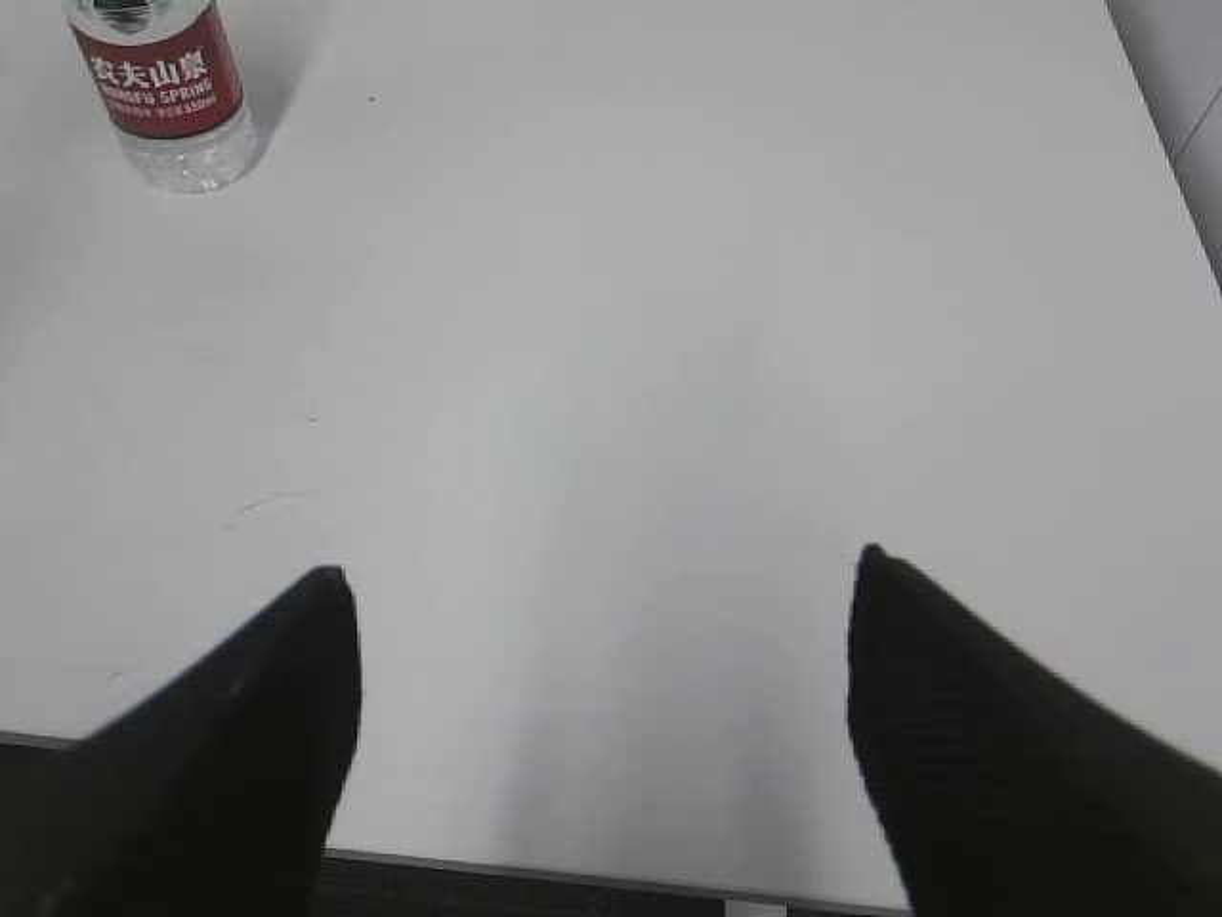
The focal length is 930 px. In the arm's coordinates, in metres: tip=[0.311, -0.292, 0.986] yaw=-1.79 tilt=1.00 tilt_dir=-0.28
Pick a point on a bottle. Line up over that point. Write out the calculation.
Bottle: pixel (168, 96)
Going straight down, the gripper lands at: (538, 862)
Gap right in the image ≈ -0.169 m
Gap up in the image ≈ 0.299 m
Image right, in the arm's axes = (cos(yaw), sin(yaw)) = (cos(-1.79), sin(-1.79)) = (-0.217, -0.976)
Image up, in the arm's axes = (-sin(yaw), cos(yaw)) = (0.976, -0.217)
Move = gap right * image right + gap up * image up = -0.169 * (-0.217, -0.976) + 0.299 * (0.976, -0.217) = (0.328, 0.100) m
New position = tip + move = (0.311, -0.292) + (0.328, 0.100) = (0.639, -0.192) m
Length of the move = sqrt(0.328^2 + 0.100^2) = 0.343 m
Already lined up (within 0.02 m)? 0.343 >= 0.02, so no
